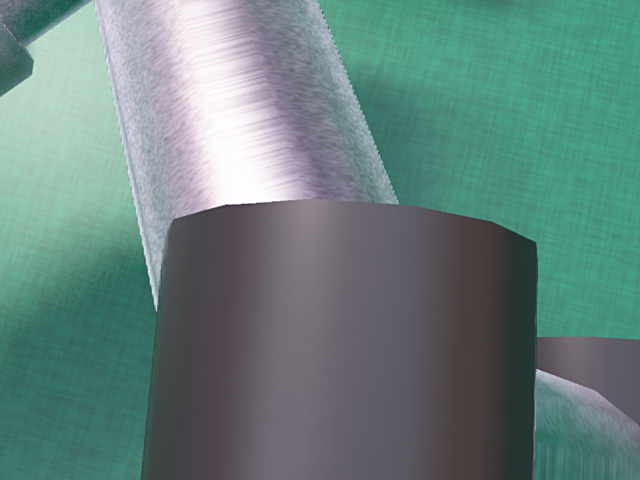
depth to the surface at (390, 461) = 17.4 cm
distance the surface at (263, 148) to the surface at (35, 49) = 30.5 cm
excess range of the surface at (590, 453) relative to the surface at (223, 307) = 6.1 cm
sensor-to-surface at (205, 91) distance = 23.3 cm
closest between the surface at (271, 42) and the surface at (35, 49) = the surface at (271, 42)
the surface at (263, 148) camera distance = 22.1 cm
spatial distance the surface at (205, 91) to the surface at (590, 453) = 11.5 cm
